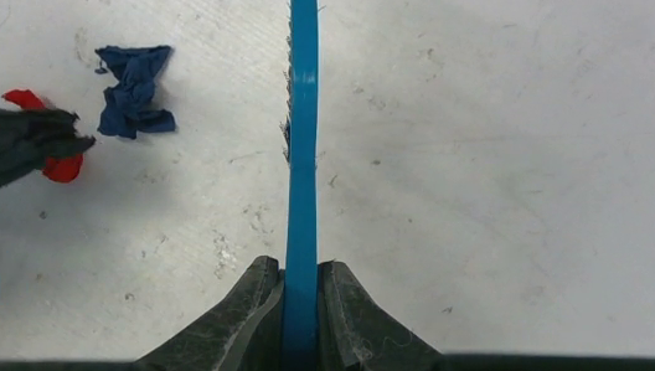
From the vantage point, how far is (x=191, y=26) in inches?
13.19

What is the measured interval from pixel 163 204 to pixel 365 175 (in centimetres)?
13.2

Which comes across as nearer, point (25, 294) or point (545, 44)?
point (545, 44)

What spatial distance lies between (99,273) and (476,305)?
24.9 centimetres

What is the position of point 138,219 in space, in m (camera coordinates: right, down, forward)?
(-0.124, 0.022, 0.348)

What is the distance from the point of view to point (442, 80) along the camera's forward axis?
1.102 feet

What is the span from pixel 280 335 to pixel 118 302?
279 millimetres

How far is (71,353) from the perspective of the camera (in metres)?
0.358

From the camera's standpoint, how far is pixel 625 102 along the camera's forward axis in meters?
0.335

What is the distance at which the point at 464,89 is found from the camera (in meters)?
0.336

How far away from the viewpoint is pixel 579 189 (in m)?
0.341

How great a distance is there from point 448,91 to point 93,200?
23.8 cm

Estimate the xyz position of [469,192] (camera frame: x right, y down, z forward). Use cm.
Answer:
(8.9, 0.5, 34.2)

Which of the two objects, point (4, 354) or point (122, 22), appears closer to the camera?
point (122, 22)

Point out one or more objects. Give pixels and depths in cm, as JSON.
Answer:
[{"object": "dark scrap", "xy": [133, 93], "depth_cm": 31.3}, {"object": "blue brush", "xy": [303, 117], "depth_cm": 14.4}]

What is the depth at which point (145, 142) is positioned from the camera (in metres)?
0.343

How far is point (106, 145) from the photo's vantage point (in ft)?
1.126
